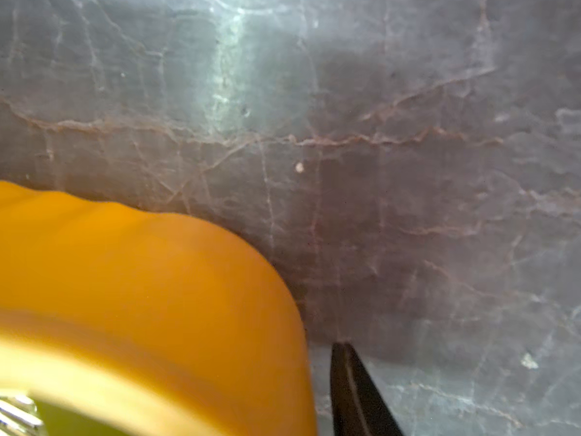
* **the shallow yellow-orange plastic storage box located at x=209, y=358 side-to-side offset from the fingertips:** left by 0.6 inches
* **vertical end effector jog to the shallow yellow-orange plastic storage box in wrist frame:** up by 1.2 inches
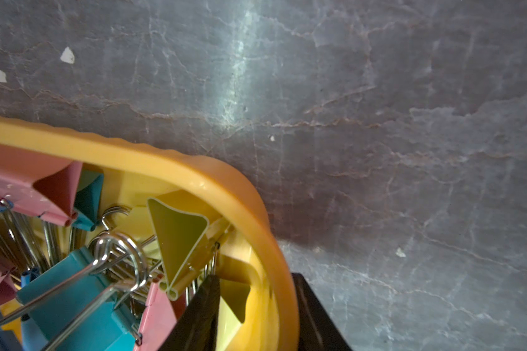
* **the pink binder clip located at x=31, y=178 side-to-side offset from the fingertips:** left by 3.6 inches
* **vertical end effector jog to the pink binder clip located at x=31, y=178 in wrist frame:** up by 1.8 inches
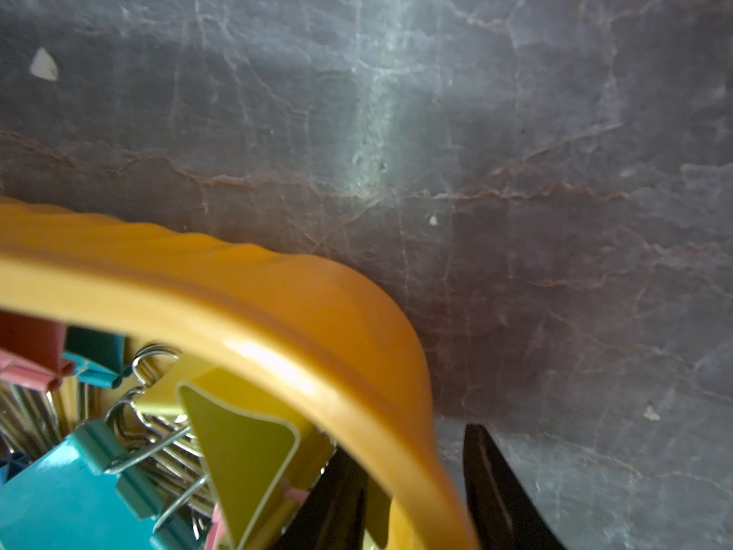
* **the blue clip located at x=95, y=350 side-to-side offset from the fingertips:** left by 4.2 inches
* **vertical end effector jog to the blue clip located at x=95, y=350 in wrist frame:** up by 0.8 inches
